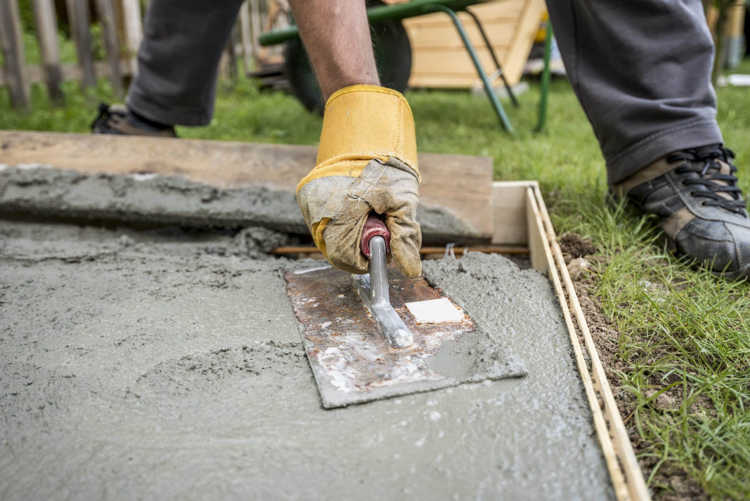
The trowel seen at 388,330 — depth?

It's roughly 0.714 meters from the lens.

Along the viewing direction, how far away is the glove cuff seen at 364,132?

Estimated at 0.758 meters.

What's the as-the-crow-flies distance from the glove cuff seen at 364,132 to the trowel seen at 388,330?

Just about 0.213 meters.

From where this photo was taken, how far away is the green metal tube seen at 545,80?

Depth: 1.609 meters.

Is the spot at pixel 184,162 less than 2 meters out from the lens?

yes

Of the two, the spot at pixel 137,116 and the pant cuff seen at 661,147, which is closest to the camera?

Going with the pant cuff seen at 661,147.

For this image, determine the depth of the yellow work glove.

Its depth is about 0.737 meters.

